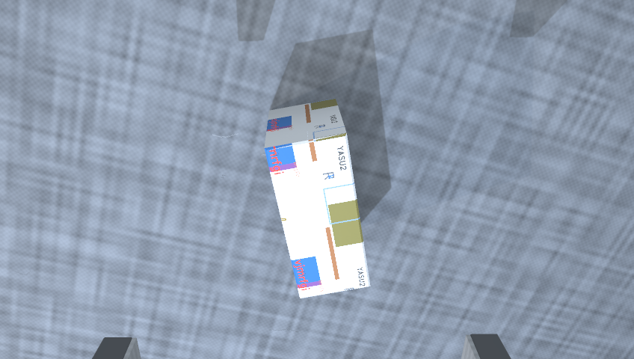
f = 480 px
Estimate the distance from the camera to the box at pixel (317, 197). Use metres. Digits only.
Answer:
0.190
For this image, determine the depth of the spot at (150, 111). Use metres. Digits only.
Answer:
0.223
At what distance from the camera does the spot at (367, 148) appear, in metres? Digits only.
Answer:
0.236
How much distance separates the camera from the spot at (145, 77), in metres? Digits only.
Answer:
0.216
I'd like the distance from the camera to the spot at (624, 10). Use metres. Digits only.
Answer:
0.214
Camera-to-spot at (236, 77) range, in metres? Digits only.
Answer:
0.218
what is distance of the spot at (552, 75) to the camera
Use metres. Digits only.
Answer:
0.225
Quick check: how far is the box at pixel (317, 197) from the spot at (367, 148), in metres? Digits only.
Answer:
0.057
